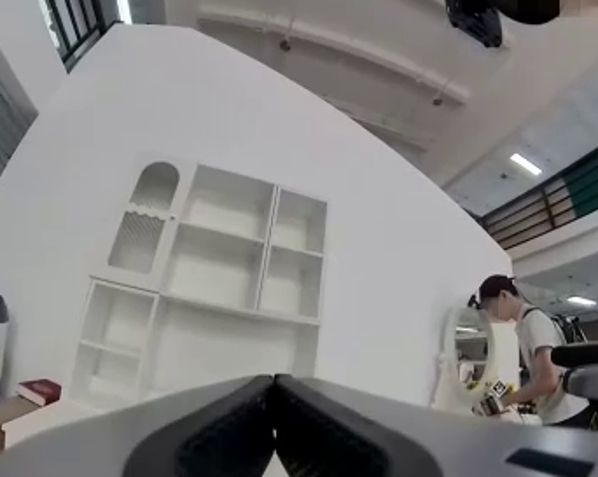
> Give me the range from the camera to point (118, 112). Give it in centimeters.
Roughly 145.9 cm from the viewpoint.
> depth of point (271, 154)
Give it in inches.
65.4 in or so.
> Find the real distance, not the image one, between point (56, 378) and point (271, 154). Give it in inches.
It comes to 69.5 in.
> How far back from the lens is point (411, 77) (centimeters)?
I'd say 471.9 cm.
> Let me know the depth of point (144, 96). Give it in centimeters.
156.0 cm, roughly.
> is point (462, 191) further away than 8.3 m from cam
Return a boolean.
False
